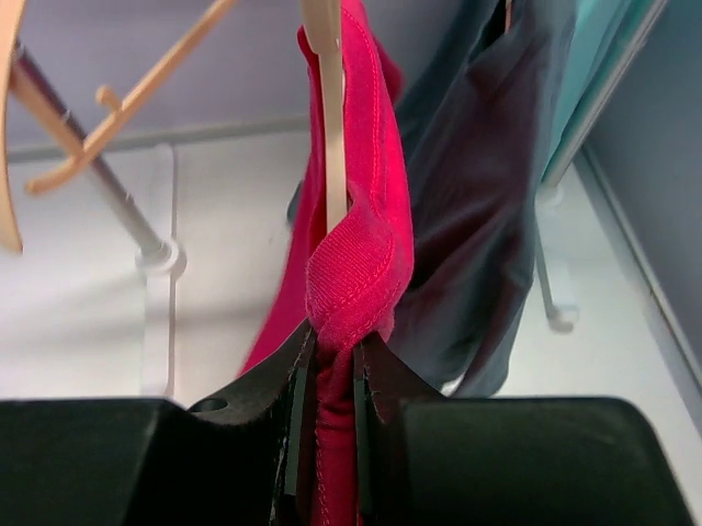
Q1. Point to the navy garment.
A1. (483,186)

Q2. Tell me the distance between the camera and the spot at pixel (613,80). I need it in metres.
A2. The spot at pixel (613,80) has a depth from the camera of 0.403 meters.

